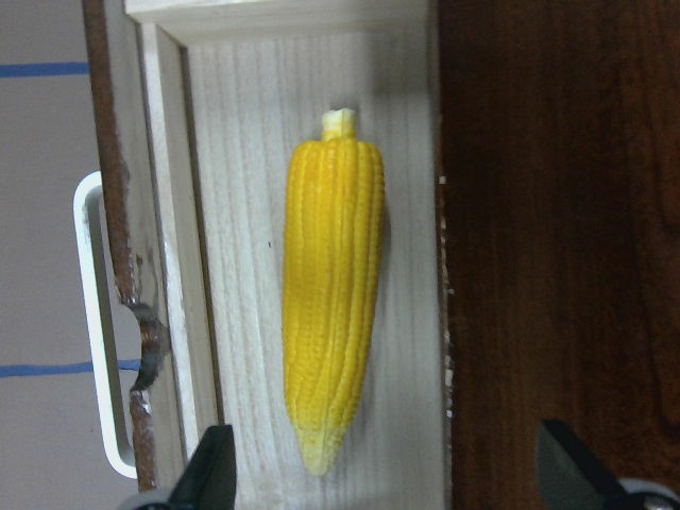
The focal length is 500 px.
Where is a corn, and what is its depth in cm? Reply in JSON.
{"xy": [336, 188], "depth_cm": 23.1}
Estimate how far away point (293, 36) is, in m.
0.262
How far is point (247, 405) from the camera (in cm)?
28.1
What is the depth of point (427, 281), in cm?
26.9
